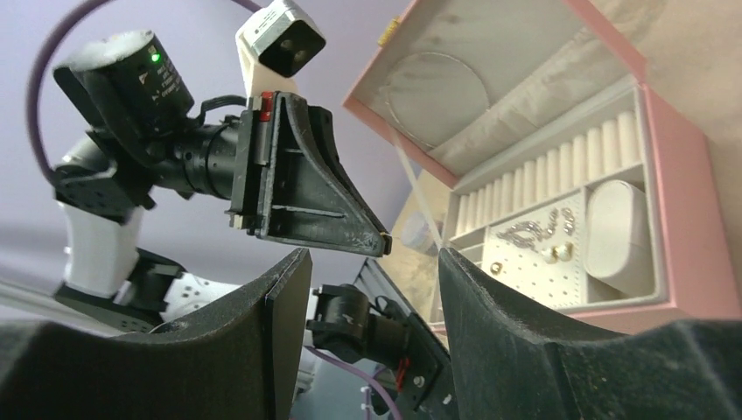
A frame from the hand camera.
<question>If grasping right here misses the box lid at column 486, row 66, should the retry be further to the left or right in the camera view?</question>
<answer>right</answer>
<question>A crop window starts centred on the image; to bring it closer to the box lid at column 486, row 66, should it slide left or right?</question>
<answer>right</answer>
